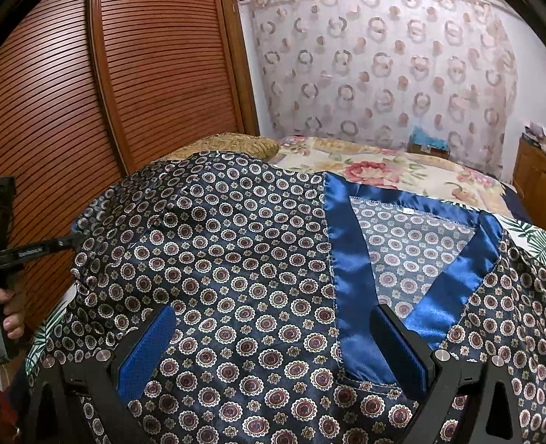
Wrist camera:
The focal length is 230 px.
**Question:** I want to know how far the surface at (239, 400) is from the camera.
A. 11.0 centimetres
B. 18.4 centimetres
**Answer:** A

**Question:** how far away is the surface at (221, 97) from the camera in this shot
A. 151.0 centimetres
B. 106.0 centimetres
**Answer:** B

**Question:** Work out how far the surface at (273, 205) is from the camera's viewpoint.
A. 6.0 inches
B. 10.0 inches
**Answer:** B

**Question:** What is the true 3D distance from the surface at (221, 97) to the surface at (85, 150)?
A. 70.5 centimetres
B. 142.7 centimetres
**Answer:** A

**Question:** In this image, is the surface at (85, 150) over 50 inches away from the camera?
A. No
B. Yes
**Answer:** A

